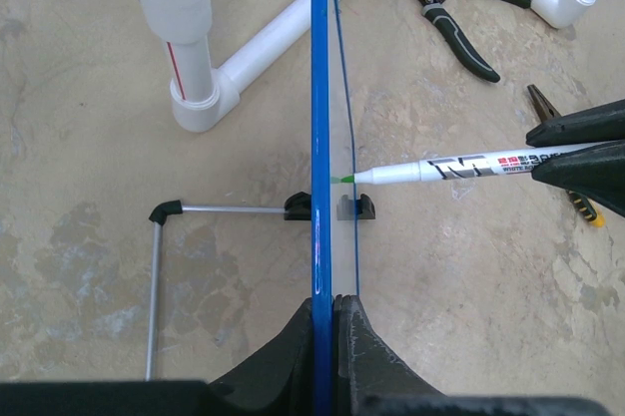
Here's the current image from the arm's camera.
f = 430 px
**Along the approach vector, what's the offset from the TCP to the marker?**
6.2 cm

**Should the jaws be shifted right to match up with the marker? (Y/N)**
Y

